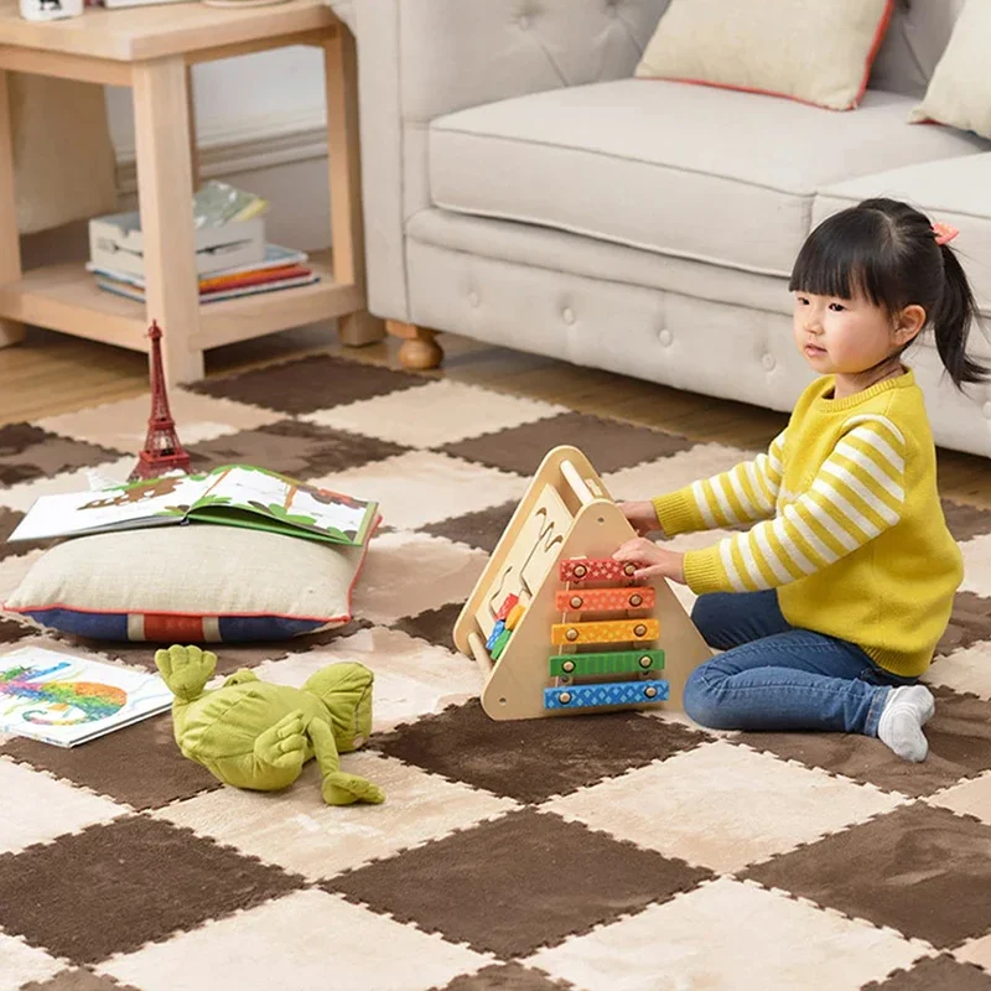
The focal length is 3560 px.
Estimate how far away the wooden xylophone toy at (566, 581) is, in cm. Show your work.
Endpoints: (566, 445), (566, 715)
Physical size ≈ 25.9 cm
Size in the image = 715 - 445 = 270 px
Depth = focal length * physical size / size in the image = 3560 * 25.9 / 270 = 341.5 cm
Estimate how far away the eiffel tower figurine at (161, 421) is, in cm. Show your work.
Endpoints: (155, 321), (133, 480)
Physical size ≈ 20.0 cm
Size in the image = sqrt((155 - 133)^2 + (480 - 321)^2) = 161 px
Depth = focal length * physical size / size in the image = 3560 * 20.0 / 161 = 442.2 cm
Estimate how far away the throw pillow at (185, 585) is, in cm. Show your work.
Endpoints: (18, 585), (356, 585)
Physical size ≈ 35.5 cm
Size in the image = 356 - 18 = 338 px
Depth = focal length * physical size / size in the image = 3560 * 35.5 / 338 = 373.9 cm
